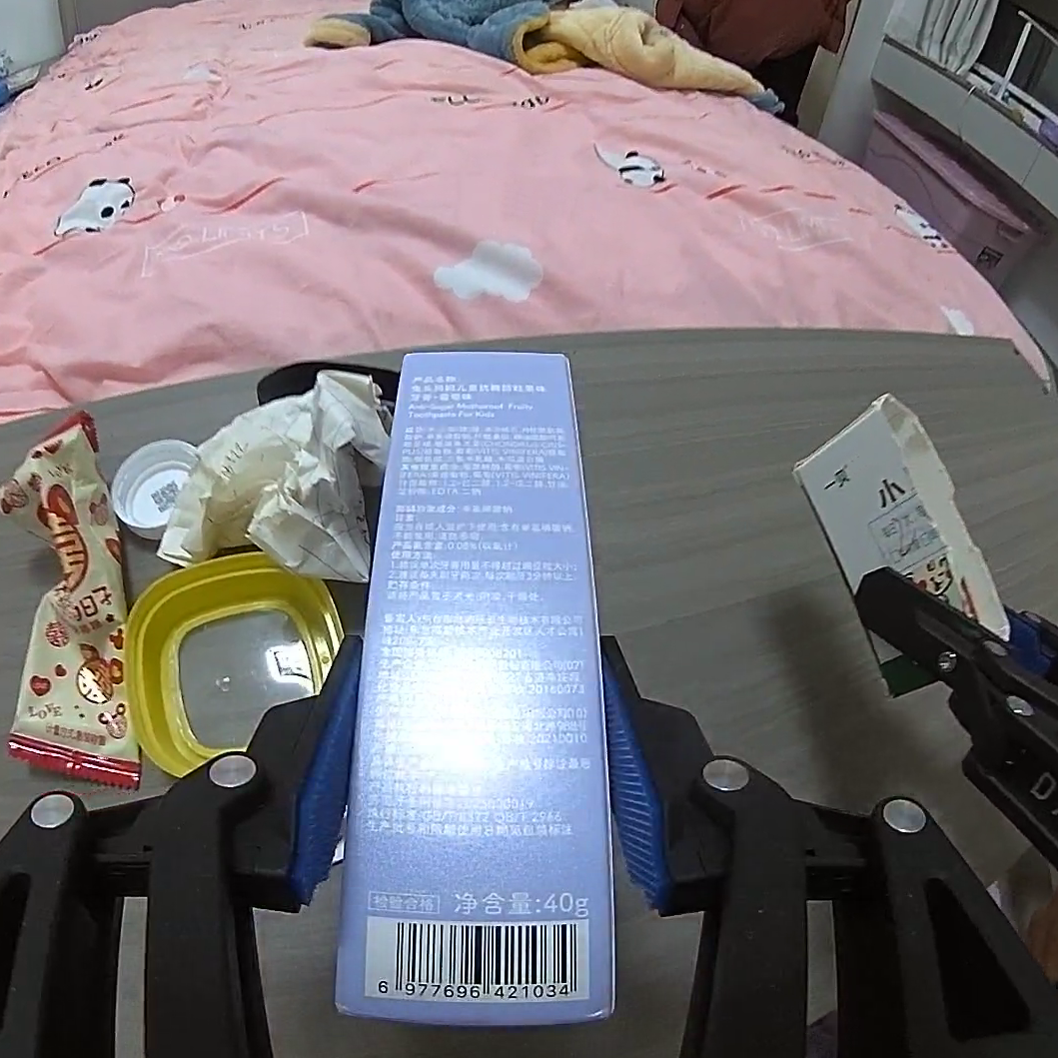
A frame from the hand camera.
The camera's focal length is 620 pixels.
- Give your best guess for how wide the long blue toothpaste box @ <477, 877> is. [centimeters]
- 4.2 centimeters wide.
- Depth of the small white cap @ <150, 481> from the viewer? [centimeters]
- It's about 22.1 centimeters away.
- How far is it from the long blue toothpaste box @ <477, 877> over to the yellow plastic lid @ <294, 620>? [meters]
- My estimate is 0.131 meters.
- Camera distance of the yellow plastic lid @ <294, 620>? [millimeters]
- The depth is 198 millimeters.
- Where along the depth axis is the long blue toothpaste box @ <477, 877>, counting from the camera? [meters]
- About 0.084 meters from the camera.
